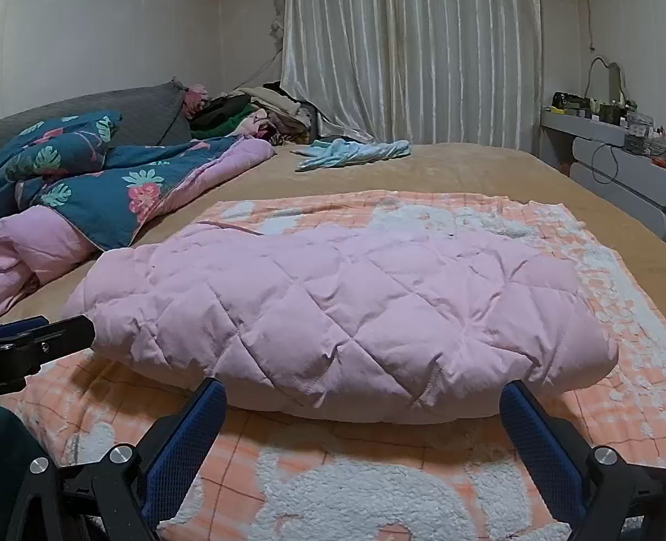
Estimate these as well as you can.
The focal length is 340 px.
(1) In the actual world, the spot at [289, 112] is how far from the spot at [621, 324]?
[A] 2.46 meters [B] 1.45 meters
Solution: [A] 2.46 meters
(2) In the actual world, the spot at [560, 210] is how far from the spot at [435, 92]?
[A] 2.23 meters [B] 4.68 meters [C] 9.82 meters [D] 20.59 meters
Solution: [A] 2.23 meters
(3) In the actual world, the spot at [413, 206] is how far from the spot at [249, 22]?
[A] 7.94 meters [B] 4.86 meters [C] 2.97 meters
Solution: [C] 2.97 meters
(4) Estimate how far from the lens the spot at [413, 206] is.
[A] 1.63 meters [B] 0.77 meters
Solution: [B] 0.77 meters
(5) please estimate depth for the spot at [435, 92]
[A] 2.46 meters [B] 1.17 meters [C] 5.18 meters
Solution: [A] 2.46 meters
(6) Tell me the distance from the camera to the spot at [289, 112].
[A] 4.18 meters [B] 2.32 meters
Solution: [B] 2.32 meters
(7) The spot at [249, 22] closer than 1 meter to the lens?
[A] Yes [B] No
Solution: [B] No
(8) What's the range from the camera to the spot at [416, 152]?
[A] 0.89 meters [B] 2.56 meters [C] 1.51 meters
Solution: [C] 1.51 meters
